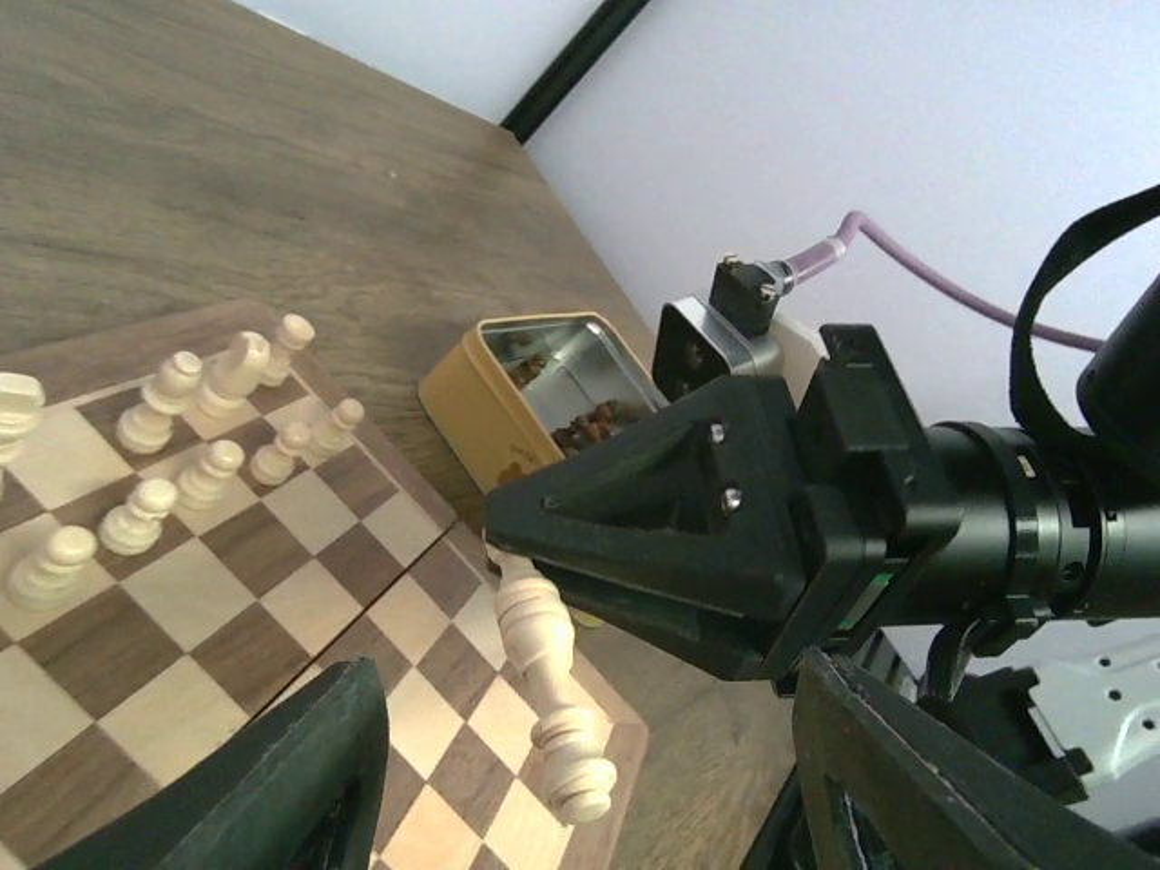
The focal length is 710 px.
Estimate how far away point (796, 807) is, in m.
0.440
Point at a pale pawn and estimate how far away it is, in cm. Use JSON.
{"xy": [42, 580], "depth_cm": 19.1}
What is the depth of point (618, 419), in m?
0.564
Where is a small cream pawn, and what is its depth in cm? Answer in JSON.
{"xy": [272, 463], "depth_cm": 27.3}
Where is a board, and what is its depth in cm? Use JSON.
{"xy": [339, 562], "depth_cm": 27.8}
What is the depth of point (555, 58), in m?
0.862
